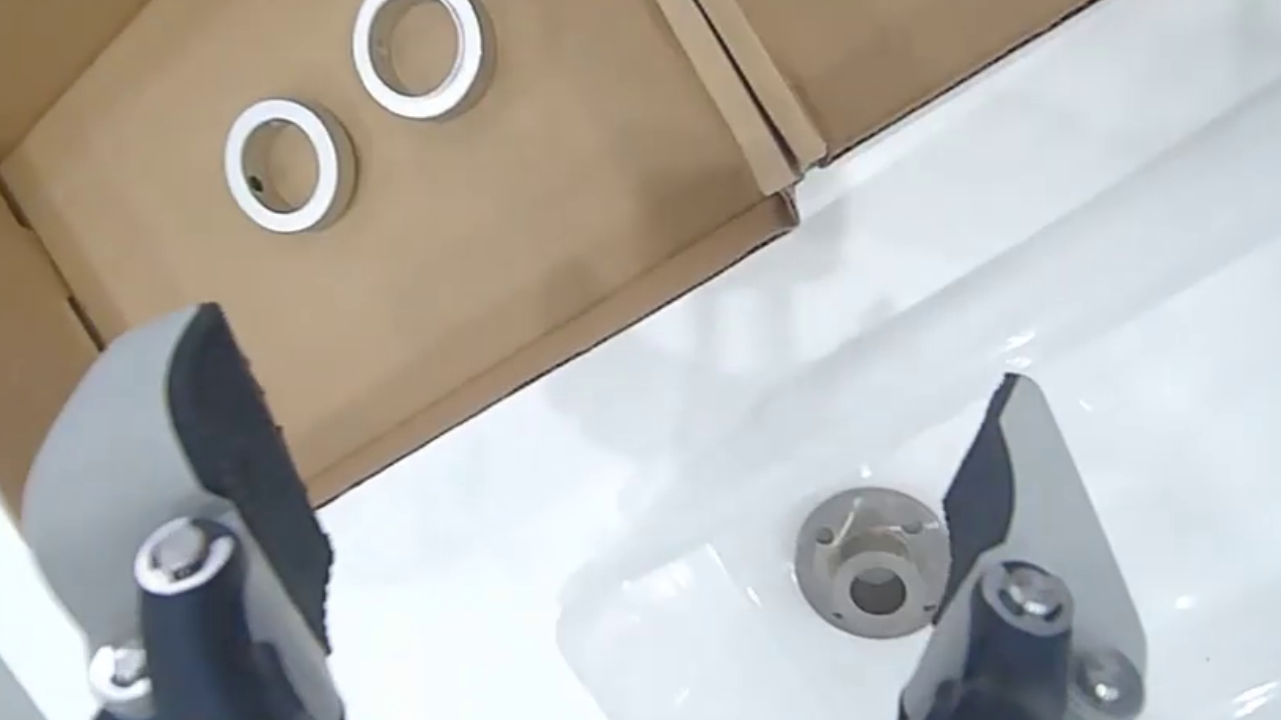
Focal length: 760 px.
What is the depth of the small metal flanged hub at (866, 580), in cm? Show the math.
Real size ≈ 5.1 cm
Opposite edges: (853, 632), (889, 489)
Size in the image = √((889 - 853)² + (632 - 489)²) = 147 px
Distance = focal length · real size / size in the image = 760 · 5.1 / 147 = 26.4 cm
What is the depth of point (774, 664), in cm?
29.3
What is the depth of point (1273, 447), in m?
0.232
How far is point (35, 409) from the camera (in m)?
0.309
